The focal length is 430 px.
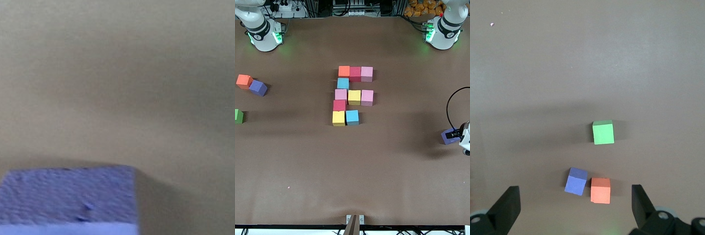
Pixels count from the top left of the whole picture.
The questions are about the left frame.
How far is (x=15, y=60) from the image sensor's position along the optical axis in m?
0.19

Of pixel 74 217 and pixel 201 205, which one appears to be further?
pixel 201 205

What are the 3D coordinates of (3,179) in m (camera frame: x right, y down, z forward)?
(-0.052, 0.028, 0.192)

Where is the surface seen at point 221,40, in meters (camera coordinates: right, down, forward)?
(0.041, -0.031, 0.194)

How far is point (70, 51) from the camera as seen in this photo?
193 millimetres

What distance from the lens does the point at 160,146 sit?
0.666 feet

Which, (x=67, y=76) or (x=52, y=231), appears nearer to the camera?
(x=52, y=231)

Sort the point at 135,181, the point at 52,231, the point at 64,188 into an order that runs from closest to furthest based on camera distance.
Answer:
the point at 52,231 → the point at 64,188 → the point at 135,181

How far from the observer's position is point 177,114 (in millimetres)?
200

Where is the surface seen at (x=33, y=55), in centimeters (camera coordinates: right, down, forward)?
(-3.7, -2.8, 19.3)

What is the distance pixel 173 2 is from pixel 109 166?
7.5 cm

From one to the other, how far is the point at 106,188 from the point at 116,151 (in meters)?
0.03

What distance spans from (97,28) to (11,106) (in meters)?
0.05

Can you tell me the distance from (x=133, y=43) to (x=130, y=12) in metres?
0.01

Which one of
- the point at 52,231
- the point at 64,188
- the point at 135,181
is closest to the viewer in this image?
the point at 52,231

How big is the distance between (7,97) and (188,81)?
8.0cm

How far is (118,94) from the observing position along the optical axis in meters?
0.20

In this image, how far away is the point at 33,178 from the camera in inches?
7.52

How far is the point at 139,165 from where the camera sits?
204 mm

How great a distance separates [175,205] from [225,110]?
0.05 meters

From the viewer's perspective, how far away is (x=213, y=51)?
19.5 cm

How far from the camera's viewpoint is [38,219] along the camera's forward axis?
15.2 centimetres

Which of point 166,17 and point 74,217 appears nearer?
point 74,217
